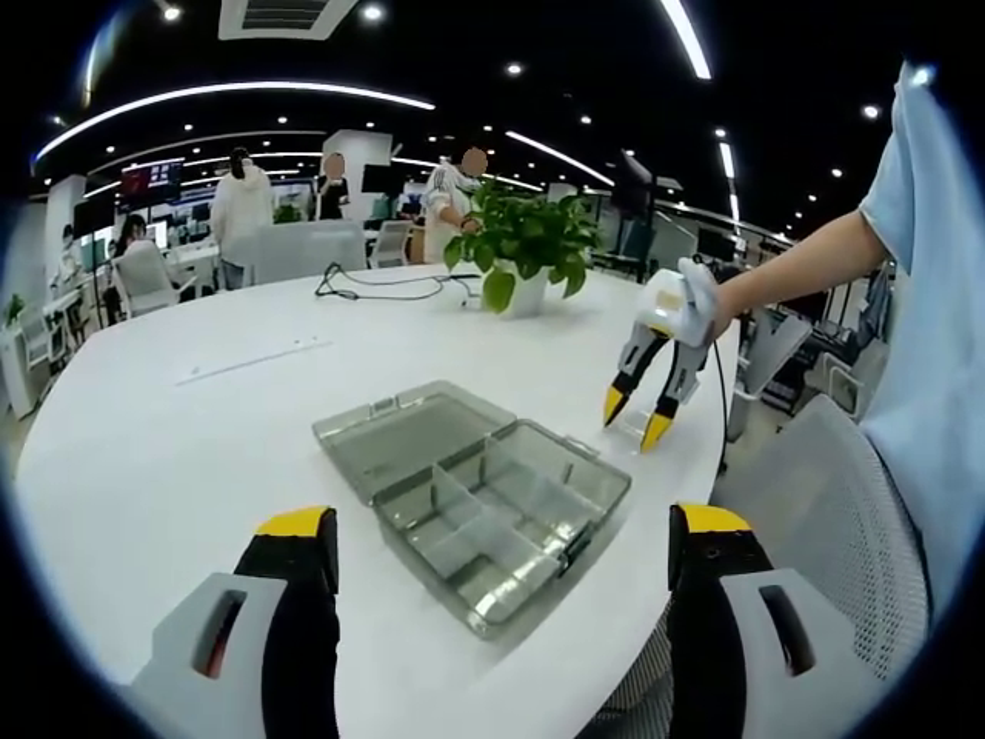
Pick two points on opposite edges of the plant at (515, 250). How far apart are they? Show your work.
Physical size ≈ 30.5 cm
Edge pixels: (453, 240), (589, 262)
Apparent size = √((589 − 453)² + (262 − 240)²) = 138 px
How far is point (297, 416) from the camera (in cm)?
31.6
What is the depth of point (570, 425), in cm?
37.8
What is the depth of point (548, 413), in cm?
39.8
